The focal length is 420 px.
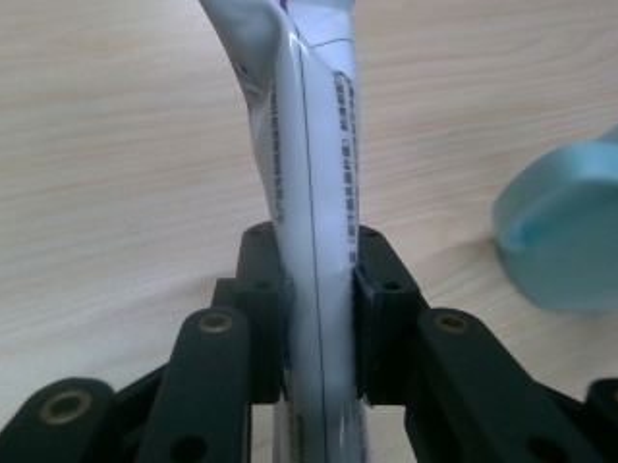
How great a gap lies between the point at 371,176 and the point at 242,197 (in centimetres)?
7.7

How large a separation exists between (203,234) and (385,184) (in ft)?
0.35

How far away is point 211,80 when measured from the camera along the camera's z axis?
0.782 ft

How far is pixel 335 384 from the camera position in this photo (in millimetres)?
84

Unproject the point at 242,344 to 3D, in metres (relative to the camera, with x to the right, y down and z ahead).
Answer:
(-0.011, 0.018, 0.065)

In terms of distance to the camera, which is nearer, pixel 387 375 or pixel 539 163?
pixel 387 375

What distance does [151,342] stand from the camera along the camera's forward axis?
17.8 centimetres

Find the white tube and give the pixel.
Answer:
(309, 193)

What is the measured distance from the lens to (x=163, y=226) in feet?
0.65

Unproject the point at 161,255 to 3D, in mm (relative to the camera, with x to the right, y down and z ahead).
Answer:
(-70, 11, 193)

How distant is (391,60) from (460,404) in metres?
0.27

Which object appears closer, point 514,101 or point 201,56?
point 201,56

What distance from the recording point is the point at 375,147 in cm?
25.4

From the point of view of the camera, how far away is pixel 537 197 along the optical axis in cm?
17.9

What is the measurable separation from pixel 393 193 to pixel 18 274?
19.3 centimetres

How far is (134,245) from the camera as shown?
191 millimetres

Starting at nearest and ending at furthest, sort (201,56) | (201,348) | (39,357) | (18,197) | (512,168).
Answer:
(201,348)
(39,357)
(18,197)
(201,56)
(512,168)

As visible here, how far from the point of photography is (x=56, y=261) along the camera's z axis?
17.7 centimetres
